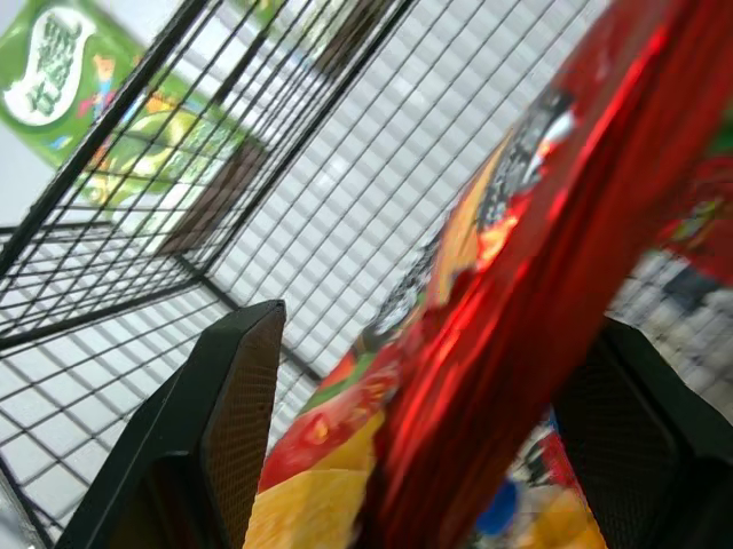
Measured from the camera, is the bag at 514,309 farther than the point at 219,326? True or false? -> False
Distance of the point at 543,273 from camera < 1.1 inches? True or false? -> False
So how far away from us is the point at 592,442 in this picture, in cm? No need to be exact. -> 8 centimeters
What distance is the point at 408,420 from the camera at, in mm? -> 70 millimeters
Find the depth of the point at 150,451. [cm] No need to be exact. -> 6 centimeters
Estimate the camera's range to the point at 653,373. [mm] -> 70 millimeters
